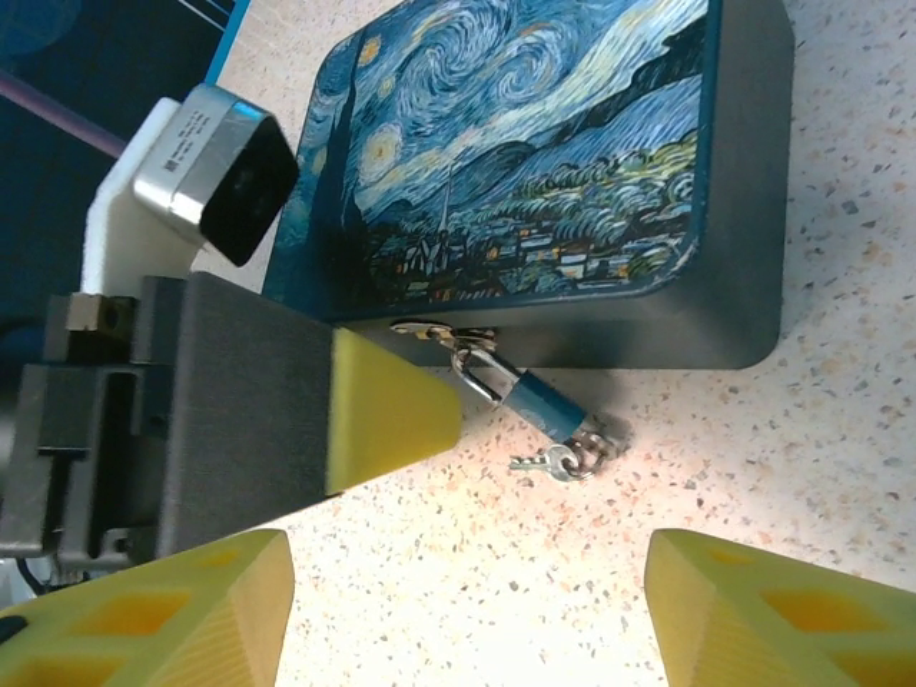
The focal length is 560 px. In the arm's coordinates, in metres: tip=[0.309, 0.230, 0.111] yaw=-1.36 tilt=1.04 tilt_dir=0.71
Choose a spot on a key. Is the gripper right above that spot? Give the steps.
Key: pixel (543, 460)
Where the gripper would land: (685, 567)
Error right in the picture ≈ -0.043 m
Error up in the picture ≈ 0.038 m
Picture right, in the arm's axes = (cos(yaw), sin(yaw)) = (cos(-1.36), sin(-1.36)) = (0.209, -0.978)
Picture up, in the arm's axes = (-sin(yaw), cos(yaw)) = (0.978, 0.209)
Move = error right × picture right + error up × picture up = -0.043 × (0.209, -0.978) + 0.038 × (0.978, 0.209) = (0.028, 0.050) m
Goal = tip + move = (0.309, 0.230) + (0.028, 0.050) = (0.337, 0.280) m
Length of the move = √(0.028² + 0.050²) = 0.057 m
Lined up (within 0.02 m)? 0.057 ≥ 0.02, so no
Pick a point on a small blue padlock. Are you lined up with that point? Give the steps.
Small blue padlock: pixel (543, 401)
Where the gripper would land: (685, 567)
Error right in the picture ≈ -0.026 m
Error up in the picture ≈ 0.050 m
Picture right, in the arm's axes = (cos(yaw), sin(yaw)) = (cos(-1.36), sin(-1.36)) = (0.209, -0.978)
Picture up, in the arm's axes = (-sin(yaw), cos(yaw)) = (0.978, 0.209)
Move = error right × picture right + error up × picture up = -0.026 × (0.209, -0.978) + 0.050 × (0.978, 0.209) = (0.043, 0.036) m
Goal = tip + move = (0.309, 0.230) + (0.043, 0.036) = (0.352, 0.266) m
Length of the move = √(0.043² + 0.036²) = 0.056 m
Lined up (within 0.02 m)? 0.056 ≥ 0.02, so no
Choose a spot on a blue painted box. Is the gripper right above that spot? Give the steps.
Blue painted box: pixel (528, 156)
Where the gripper would land: (685, 567)
Error right in the picture ≈ 0.003 m
Error up in the picture ≈ 0.100 m
Picture right, in the arm's axes = (cos(yaw), sin(yaw)) = (cos(-1.36), sin(-1.36)) = (0.209, -0.978)
Picture up, in the arm's axes = (-sin(yaw), cos(yaw)) = (0.978, 0.209)
Move = error right × picture right + error up × picture up = 0.003 × (0.209, -0.978) + 0.100 × (0.978, 0.209) = (0.098, 0.018) m
Goal = tip + move = (0.309, 0.230) + (0.098, 0.018) = (0.407, 0.248) m
Length of the move = √(0.098² + 0.018²) = 0.100 m
Lined up (within 0.02 m)? 0.100 ≥ 0.02, so no
